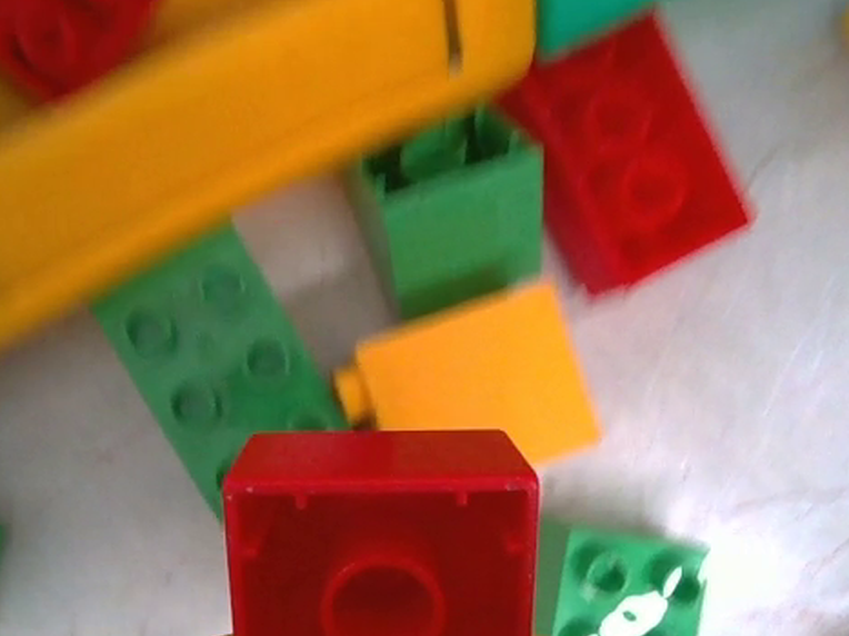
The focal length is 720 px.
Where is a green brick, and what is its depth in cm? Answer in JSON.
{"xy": [619, 598], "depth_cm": 14.7}
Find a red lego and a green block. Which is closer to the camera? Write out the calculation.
Red lego: at (384, 546), depth ≈ 7.2 cm
Green block: at (206, 344), depth ≈ 13.6 cm
Comparison: 7.2 < 13.6
Closer: red lego
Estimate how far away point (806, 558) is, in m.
0.170
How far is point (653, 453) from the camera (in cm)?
16.6
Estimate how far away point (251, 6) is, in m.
0.149
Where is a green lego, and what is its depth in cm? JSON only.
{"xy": [449, 200], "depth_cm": 13.1}
